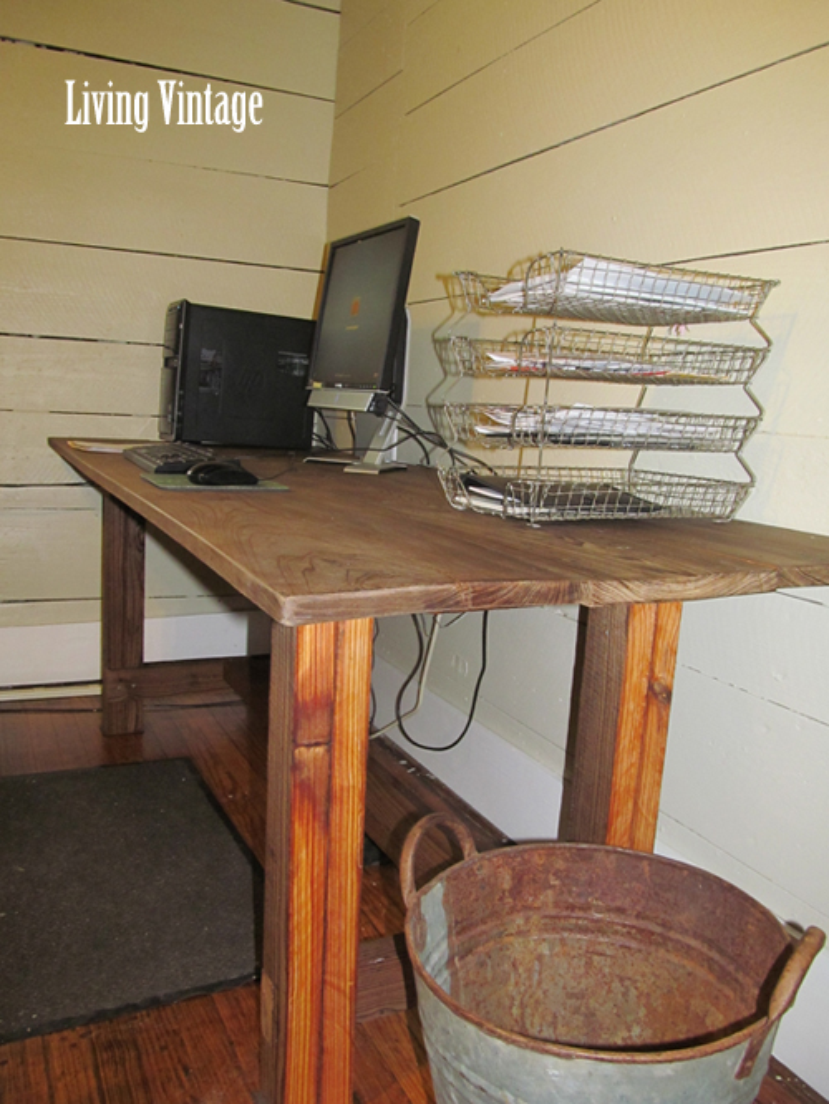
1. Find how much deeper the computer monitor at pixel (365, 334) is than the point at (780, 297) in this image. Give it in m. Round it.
Roughly 0.5 m farther from the camera.
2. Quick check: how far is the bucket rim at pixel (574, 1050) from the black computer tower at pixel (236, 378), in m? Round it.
About 1.6 m.
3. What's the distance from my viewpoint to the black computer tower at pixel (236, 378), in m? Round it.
Depth: 2.4 m.
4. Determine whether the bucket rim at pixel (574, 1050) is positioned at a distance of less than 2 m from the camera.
Yes
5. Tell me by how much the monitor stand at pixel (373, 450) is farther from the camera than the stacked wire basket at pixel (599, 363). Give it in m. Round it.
Close to 0.6 m.
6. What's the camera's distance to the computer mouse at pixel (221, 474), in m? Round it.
About 1.7 m from the camera.
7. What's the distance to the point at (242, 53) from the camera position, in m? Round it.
Roughly 2.6 m.
